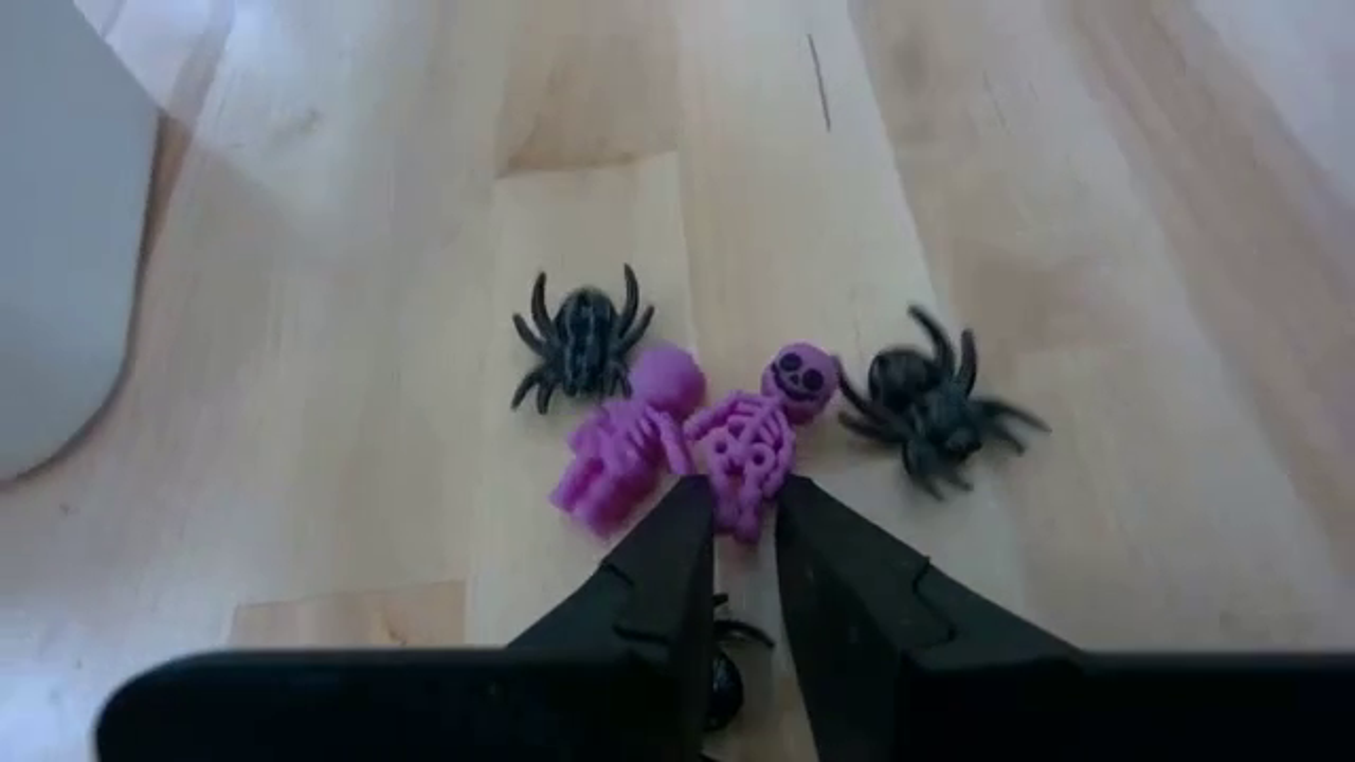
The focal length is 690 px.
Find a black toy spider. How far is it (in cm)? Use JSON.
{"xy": [585, 339], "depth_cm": 12.9}
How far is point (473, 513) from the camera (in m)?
0.121
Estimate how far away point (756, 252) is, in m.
0.138
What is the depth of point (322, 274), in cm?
15.2
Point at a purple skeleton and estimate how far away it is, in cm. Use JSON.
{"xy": [742, 432], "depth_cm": 10.6}
